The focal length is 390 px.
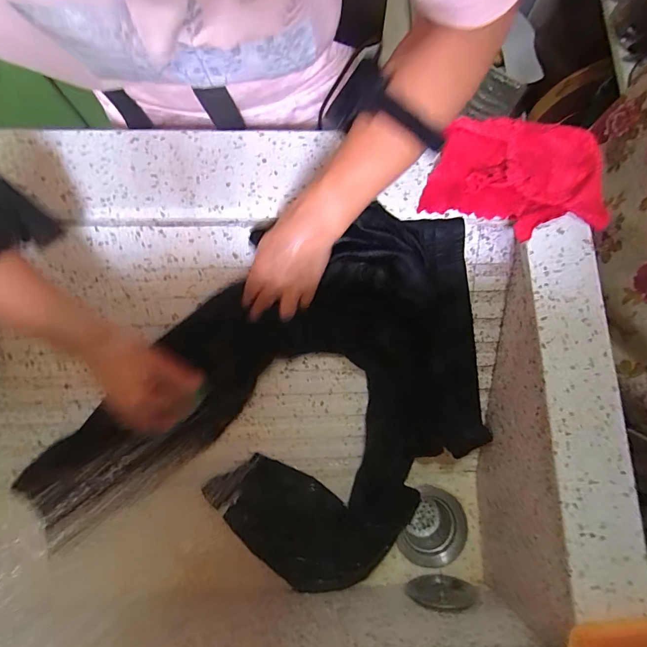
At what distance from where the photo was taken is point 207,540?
0.518m

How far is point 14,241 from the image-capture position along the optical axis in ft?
1.116

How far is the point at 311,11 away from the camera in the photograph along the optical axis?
258 mm

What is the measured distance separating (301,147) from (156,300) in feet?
0.833

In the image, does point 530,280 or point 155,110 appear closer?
point 530,280

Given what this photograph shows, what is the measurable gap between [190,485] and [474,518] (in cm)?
40.3

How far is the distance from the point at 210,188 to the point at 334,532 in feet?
1.585

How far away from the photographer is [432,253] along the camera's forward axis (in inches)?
17.29

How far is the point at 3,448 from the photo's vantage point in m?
0.540

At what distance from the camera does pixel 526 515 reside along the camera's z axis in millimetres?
442

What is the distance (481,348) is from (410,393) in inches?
4.33

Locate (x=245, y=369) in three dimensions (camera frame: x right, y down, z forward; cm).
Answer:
(-10.2, 6.1, 51.1)

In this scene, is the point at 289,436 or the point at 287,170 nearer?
the point at 287,170

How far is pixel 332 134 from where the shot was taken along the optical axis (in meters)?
0.450

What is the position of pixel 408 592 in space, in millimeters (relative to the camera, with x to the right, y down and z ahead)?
(112, 352, 509)

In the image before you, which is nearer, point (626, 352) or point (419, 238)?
point (419, 238)

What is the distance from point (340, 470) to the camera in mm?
560

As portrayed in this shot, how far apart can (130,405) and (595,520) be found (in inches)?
18.63

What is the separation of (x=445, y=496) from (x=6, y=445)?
618 millimetres

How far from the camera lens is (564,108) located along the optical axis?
996 mm

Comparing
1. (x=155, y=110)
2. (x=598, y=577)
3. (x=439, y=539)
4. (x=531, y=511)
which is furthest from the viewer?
(x=439, y=539)

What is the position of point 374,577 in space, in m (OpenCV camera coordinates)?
(0.072, 0.356, 0.544)

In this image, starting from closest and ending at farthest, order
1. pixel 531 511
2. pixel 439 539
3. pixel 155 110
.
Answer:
pixel 531 511 < pixel 155 110 < pixel 439 539
